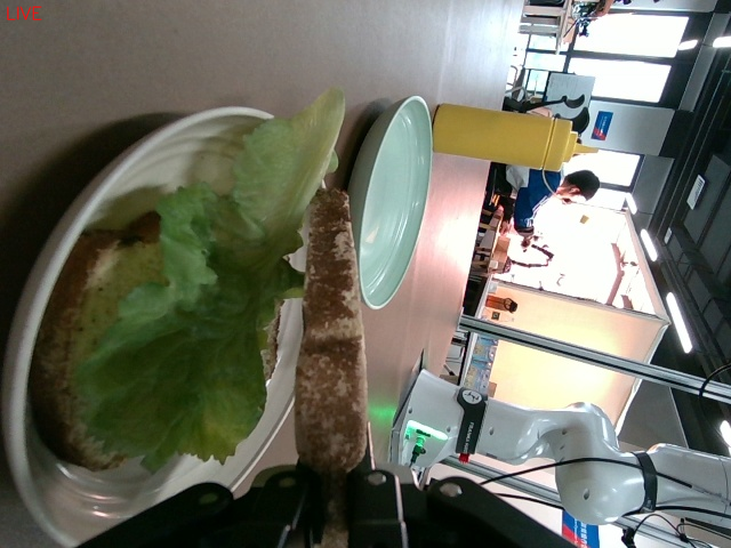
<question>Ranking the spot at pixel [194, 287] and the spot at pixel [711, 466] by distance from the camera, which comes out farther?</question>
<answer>The spot at pixel [711, 466].</answer>
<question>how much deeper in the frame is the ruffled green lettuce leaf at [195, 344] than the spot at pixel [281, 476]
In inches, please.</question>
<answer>2.3 inches.</answer>
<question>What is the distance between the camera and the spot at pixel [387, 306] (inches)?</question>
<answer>22.6 inches.</answer>
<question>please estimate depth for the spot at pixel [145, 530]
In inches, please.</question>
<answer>3.8 inches.</answer>
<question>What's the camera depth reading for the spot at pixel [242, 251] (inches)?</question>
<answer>7.5 inches.</answer>
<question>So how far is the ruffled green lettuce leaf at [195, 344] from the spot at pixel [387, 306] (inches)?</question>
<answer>16.1 inches.</answer>
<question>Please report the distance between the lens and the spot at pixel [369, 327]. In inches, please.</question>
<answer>20.6 inches.</answer>
